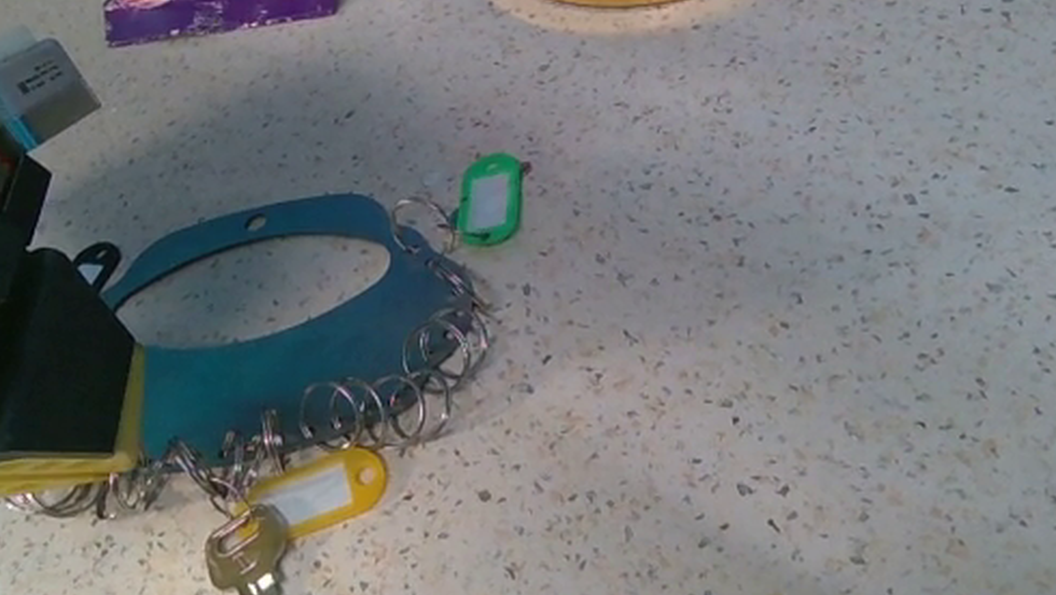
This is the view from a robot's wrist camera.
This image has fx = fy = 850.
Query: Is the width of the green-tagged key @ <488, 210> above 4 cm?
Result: No.
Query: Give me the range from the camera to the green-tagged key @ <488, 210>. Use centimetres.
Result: Approximately 30.7 cm.
